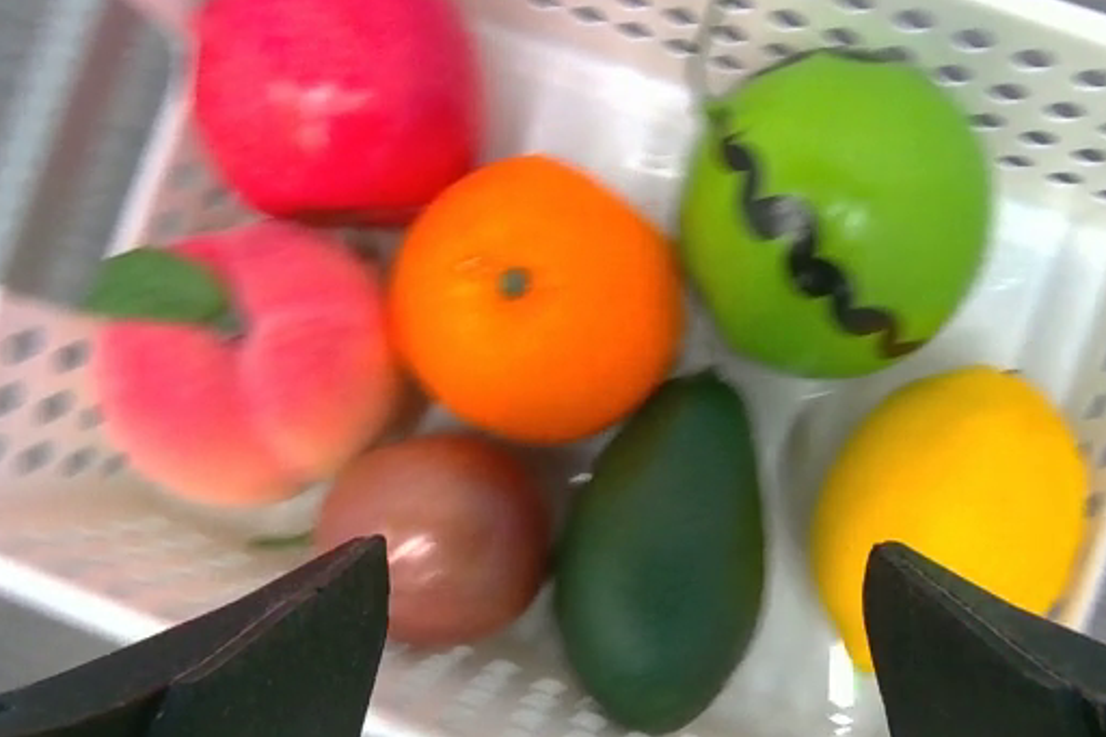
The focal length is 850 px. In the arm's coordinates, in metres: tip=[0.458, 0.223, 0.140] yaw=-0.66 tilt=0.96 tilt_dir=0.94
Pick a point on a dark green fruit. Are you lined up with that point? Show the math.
Dark green fruit: at (664, 545)
Spot straight below the gripper: (636, 551)
Offset right in the image ≈ 0.007 m
Offset up in the image ≈ 0.001 m
Image right, in the arm's axes = (cos(yaw), sin(yaw)) = (cos(-0.66), sin(-0.66)) = (0.790, -0.613)
Image up, in the arm's axes = (-sin(yaw), cos(yaw)) = (0.613, 0.790)
Move = offset right * image right + offset up * image up = 0.007 * (0.790, -0.613) + 0.001 * (0.613, 0.790) = (0.006, -0.004) m
Target = tip + move = (0.458, 0.223) + (0.006, -0.004) = (0.464, 0.219) m
Length of the move = sqrt(0.006^2 + (-0.004)^2) = 0.007 m
Lined up (within 0.02 m)? 0.007 < 0.02, so yes
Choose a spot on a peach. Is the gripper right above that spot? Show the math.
Peach: at (247, 362)
Spot straight below the gripper: (636, 551)
Offset right in the image ≈ -0.097 m
Offset up in the image ≈ 0.047 m
Image right, in the arm's axes = (cos(yaw), sin(yaw)) = (cos(-0.66), sin(-0.66)) = (0.790, -0.613)
Image up, in the arm's axes = (-sin(yaw), cos(yaw)) = (0.613, 0.790)
Move = offset right * image right + offset up * image up = -0.097 * (0.790, -0.613) + 0.047 * (0.613, 0.790) = (-0.048, 0.097) m
Target = tip + move = (0.458, 0.223) + (-0.048, 0.097) = (0.410, 0.320) m
Length of the move = sqrt((-0.048)^2 + 0.097^2) = 0.108 m
Lined up (within 0.02 m)? 0.108 >= 0.02, so no
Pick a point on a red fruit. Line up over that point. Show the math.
Red fruit: at (327, 70)
Spot straight below the gripper: (636, 551)
Offset right in the image ≈ -0.074 m
Offset up in the image ≈ 0.116 m
Image right, in the arm's axes = (cos(yaw), sin(yaw)) = (cos(-0.66), sin(-0.66)) = (0.790, -0.613)
Image up, in the arm's axes = (-sin(yaw), cos(yaw)) = (0.613, 0.790)
Move = offset right * image right + offset up * image up = -0.074 * (0.790, -0.613) + 0.116 * (0.613, 0.790) = (0.013, 0.137) m
Target = tip + move = (0.458, 0.223) + (0.013, 0.137) = (0.471, 0.360) m
Length of the move = sqrt(0.013^2 + 0.137^2) = 0.138 m
Lined up before moving (within 0.02 m)? 0.138 >= 0.02, so no
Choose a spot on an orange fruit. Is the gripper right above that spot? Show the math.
Orange fruit: at (534, 297)
Spot straight below the gripper: (636, 551)
Offset right in the image ≈ -0.024 m
Offset up in the image ≈ 0.060 m
Image right, in the arm's axes = (cos(yaw), sin(yaw)) = (cos(-0.66), sin(-0.66)) = (0.790, -0.613)
Image up, in the arm's axes = (-sin(yaw), cos(yaw)) = (0.613, 0.790)
Move = offset right * image right + offset up * image up = -0.024 * (0.790, -0.613) + 0.060 * (0.613, 0.790) = (0.018, 0.062) m
Target = tip + move = (0.458, 0.223) + (0.018, 0.062) = (0.476, 0.285) m
Length of the move = sqrt(0.018^2 + 0.062^2) = 0.065 m
Lined up (within 0.02 m)? 0.065 >= 0.02, so no
